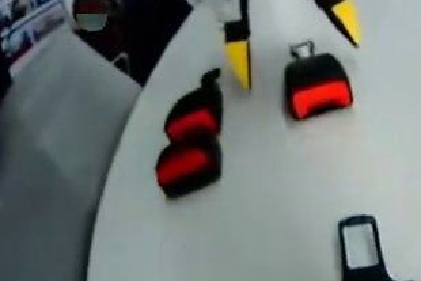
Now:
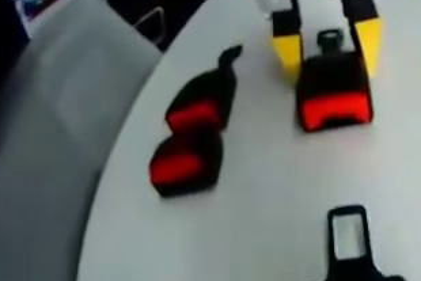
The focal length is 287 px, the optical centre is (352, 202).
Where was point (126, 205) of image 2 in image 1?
[131, 216]
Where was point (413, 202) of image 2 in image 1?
[400, 161]
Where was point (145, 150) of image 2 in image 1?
[147, 161]
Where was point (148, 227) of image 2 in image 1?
[157, 229]
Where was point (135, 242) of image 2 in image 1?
[144, 245]
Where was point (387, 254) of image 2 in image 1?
[387, 204]
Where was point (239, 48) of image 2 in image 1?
[217, 70]
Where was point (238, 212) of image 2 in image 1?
[245, 196]
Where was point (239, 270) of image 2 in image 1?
[254, 244]
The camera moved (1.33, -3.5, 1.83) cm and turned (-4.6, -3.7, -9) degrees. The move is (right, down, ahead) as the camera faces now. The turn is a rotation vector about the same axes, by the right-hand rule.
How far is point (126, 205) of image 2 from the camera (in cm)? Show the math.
Same point in image 1: (131, 216)
Lens distortion: too large to triangulate
Estimated depth ≈ 18.5 cm
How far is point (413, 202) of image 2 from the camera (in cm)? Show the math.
Same point in image 1: (400, 161)
Lens distortion: small
Corrected for the turn = (400, 161) rotated by (4.6, 3.7, 9) degrees = (428, 146)
Shift in y = 146 − 202 = -56 px
Pixels from centre = 146 − 202 = -56 px
Depth = (focal length × move down − pixels from centre × move ahead) ÷ shift = (287 × (-3.5) − (-56) × 1.83) ÷ (-56) = (-1004.5 − (-102.48)) ÷ (-56) = -902.02 ÷ (-56) = 16.1 cm
